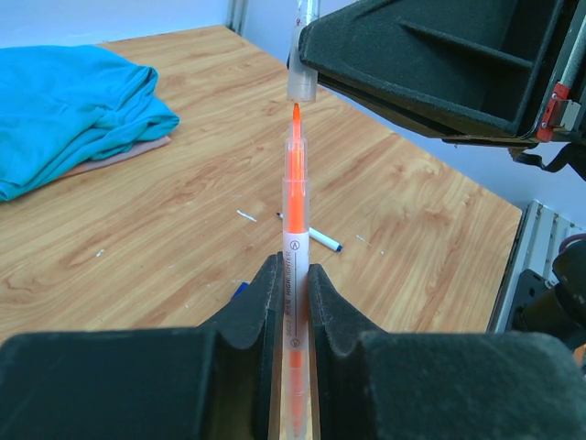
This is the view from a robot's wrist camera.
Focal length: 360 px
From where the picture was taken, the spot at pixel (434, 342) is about 3.4 centimetres away.
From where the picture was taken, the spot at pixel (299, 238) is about 13.0 centimetres away.
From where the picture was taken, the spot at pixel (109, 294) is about 31.1 centimetres away.
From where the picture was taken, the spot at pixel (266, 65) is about 69.8 centimetres away.
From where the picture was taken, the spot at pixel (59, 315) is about 28.7 centimetres away.
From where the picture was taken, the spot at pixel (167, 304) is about 32.0 centimetres away.
